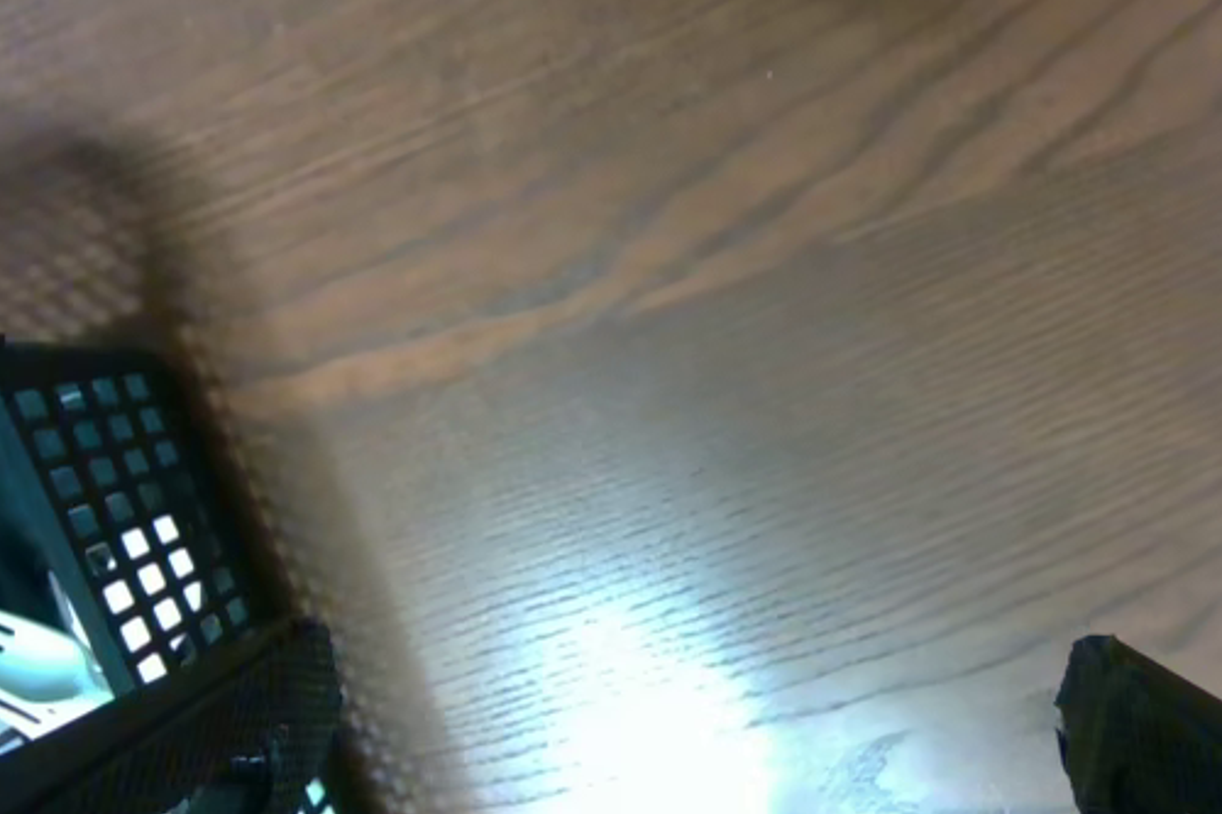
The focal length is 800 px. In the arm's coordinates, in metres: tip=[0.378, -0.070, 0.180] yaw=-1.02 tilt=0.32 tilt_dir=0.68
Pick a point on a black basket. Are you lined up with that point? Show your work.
Black basket: at (64, 485)
Where the gripper would land: (717, 434)
Gap right in the picture: about -0.186 m
Gap up in the picture: about -0.007 m
Picture right, in the arm's axes = (cos(yaw), sin(yaw)) = (cos(-1.02), sin(-1.02)) = (0.523, -0.852)
Picture up, in the arm's axes = (-sin(yaw), cos(yaw)) = (0.852, 0.523)
Move = gap right * picture right + gap up * picture up = -0.186 * (0.523, -0.852) + (-0.007) * (0.852, 0.523) = (-0.103, 0.155) m
New position = tip + move = (0.378, -0.070) + (-0.103, 0.155) = (0.275, 0.085) m
Length of the move = sqrt((-0.103)^2 + 0.155^2) = 0.186 m
Lined up (within 0.02 m)? 0.186 >= 0.02, so no
